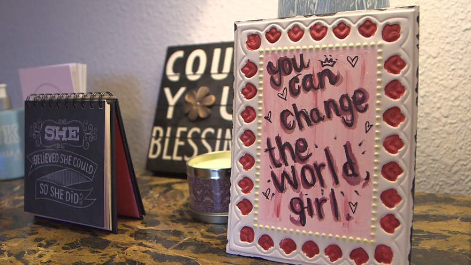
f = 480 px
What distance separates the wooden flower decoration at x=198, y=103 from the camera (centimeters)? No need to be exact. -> 70 centimeters.
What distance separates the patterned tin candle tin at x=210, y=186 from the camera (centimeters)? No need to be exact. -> 52 centimeters.
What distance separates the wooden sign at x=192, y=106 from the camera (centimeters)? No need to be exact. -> 70 centimeters.
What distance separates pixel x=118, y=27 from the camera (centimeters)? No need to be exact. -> 77 centimeters.
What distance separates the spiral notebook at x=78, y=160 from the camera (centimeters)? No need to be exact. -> 52 centimeters.
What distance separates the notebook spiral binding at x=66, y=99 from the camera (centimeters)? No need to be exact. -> 53 centimeters.
